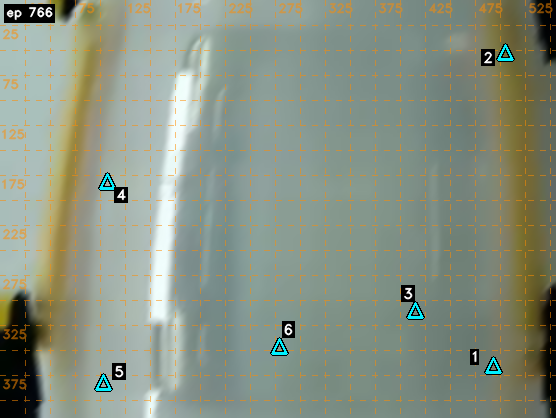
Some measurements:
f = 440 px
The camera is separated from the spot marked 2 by 8 in.
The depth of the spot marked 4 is 8 in.
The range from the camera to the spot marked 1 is 7 in.
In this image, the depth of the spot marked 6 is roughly 7 in.
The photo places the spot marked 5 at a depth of 7 in.
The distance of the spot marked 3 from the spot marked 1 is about 2 in.
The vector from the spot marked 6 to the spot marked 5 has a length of 3 in.
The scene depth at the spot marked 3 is 7 in.
